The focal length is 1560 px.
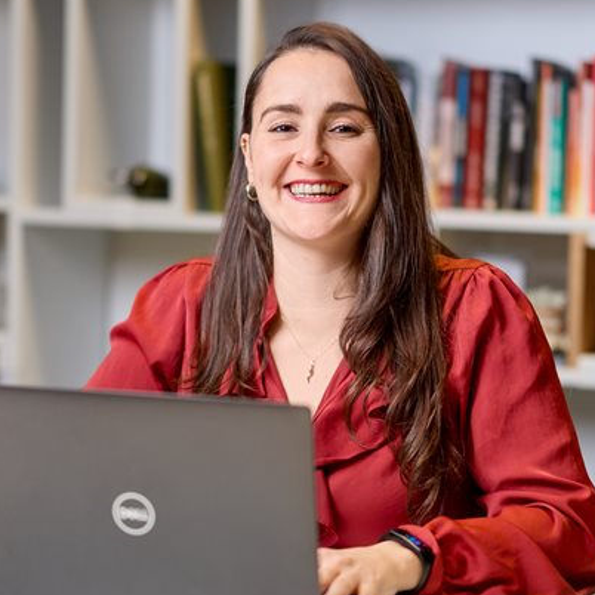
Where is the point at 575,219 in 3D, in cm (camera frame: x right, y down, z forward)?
(51, -14, 287)

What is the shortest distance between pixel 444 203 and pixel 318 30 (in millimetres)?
1141

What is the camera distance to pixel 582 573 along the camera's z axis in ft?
5.26

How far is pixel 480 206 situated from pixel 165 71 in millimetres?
859

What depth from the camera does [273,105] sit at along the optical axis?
74.5 inches

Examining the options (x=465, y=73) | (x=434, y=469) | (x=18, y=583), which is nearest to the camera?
(x=18, y=583)

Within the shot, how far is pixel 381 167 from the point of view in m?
1.89

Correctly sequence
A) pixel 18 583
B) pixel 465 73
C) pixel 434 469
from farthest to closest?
pixel 465 73
pixel 434 469
pixel 18 583

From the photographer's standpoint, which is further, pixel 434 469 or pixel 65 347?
pixel 65 347

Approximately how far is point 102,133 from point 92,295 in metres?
0.40

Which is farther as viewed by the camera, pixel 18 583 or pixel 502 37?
pixel 502 37

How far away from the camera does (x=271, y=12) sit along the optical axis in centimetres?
312

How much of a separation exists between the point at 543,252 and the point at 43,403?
2.01 m

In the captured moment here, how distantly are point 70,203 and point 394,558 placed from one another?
1862 millimetres

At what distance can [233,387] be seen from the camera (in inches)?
75.2

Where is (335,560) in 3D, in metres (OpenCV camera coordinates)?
(0.03, 0.24, 1.41)

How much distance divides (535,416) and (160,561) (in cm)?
56

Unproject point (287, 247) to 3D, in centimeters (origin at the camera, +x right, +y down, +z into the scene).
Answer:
(-1, -6, 194)

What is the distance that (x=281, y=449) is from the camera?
4.17 feet

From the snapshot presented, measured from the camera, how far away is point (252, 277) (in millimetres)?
1983

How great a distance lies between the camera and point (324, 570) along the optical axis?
54.8 inches

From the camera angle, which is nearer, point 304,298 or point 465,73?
point 304,298

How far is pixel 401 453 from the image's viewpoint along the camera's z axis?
1.78 metres
